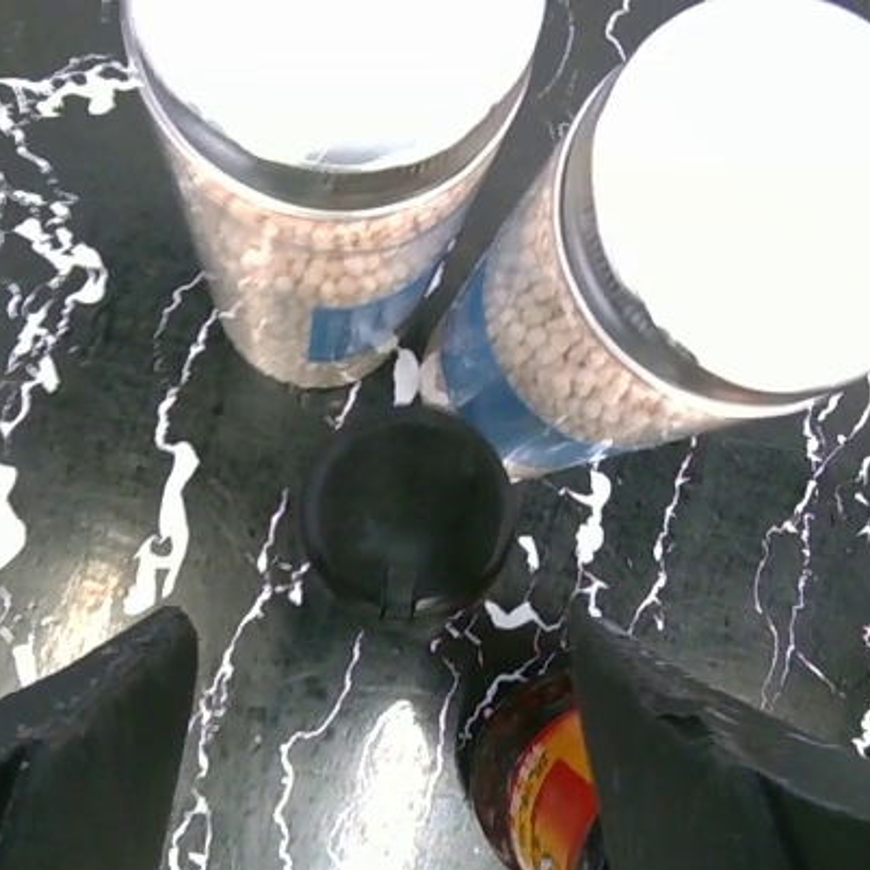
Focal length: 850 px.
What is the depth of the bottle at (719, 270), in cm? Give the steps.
Real span: about 5.3 cm
Edges: (564, 142), (852, 380)
Span in pixels = sqrt((852 - 564)^2 + (380 - 142)^2) = 374 px
Distance = focal length * real span / span in pixels = 850 * 5.3 / 374 = 12.0 cm
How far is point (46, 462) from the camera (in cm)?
24.7
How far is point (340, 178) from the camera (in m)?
0.11
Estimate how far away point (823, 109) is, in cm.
11.5
